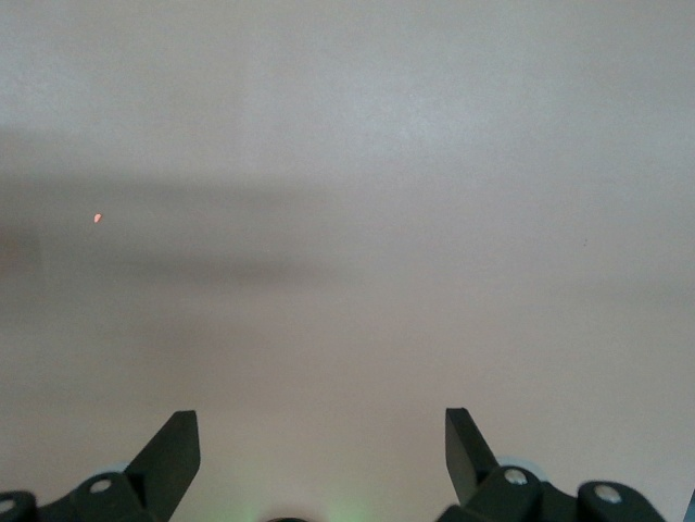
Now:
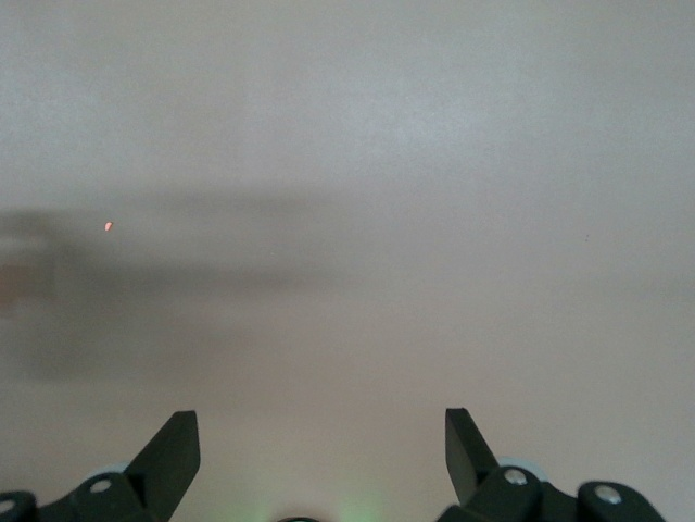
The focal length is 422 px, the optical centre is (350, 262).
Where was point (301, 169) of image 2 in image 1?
[300, 164]
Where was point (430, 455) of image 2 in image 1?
[422, 456]
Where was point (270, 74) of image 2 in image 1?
[271, 65]
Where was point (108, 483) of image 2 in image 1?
on the gripper
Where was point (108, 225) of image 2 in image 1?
[97, 217]
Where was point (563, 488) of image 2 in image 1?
on the gripper
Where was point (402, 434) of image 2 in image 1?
[394, 435]
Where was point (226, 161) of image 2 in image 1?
[223, 154]
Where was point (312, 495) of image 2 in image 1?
[302, 495]
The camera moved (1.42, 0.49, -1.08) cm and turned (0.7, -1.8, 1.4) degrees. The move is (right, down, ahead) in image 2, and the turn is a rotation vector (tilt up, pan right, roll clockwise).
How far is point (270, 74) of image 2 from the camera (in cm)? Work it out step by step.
Match in image 1: (271, 65)
Lens distortion: small
With the camera's turn undone = (271, 65) rotated by (-0.7, 1.8, -1.4) degrees = (280, 74)
Disparity in x = 280 - 270 = 10 px
Pixels from centre = 280 - 350 = -70 px
Depth = (focal length * move right - pixels from centre * move ahead) / disparity = (422 * 1.42 - (-70) * (-1.08)) / 10 = (599.24 - 75.6) / 10 = 523.64 / 10 = 52.4 cm
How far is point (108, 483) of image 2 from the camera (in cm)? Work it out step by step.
Match in image 1: it moves with the camera, so can't triangulate
Depth by eye ≈ 10.4 cm
